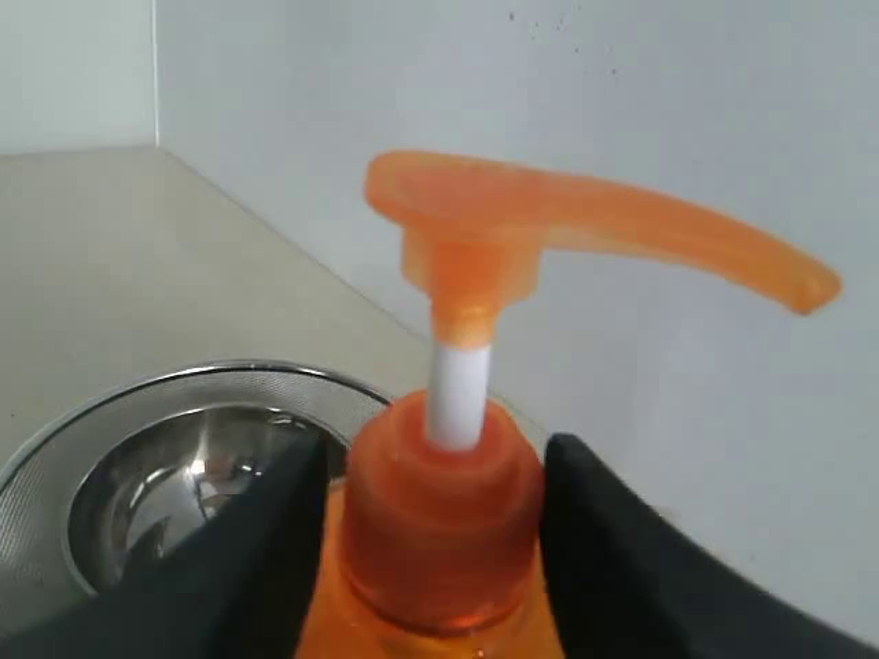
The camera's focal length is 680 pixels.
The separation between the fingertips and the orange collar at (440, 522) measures 2.0 centimetres.
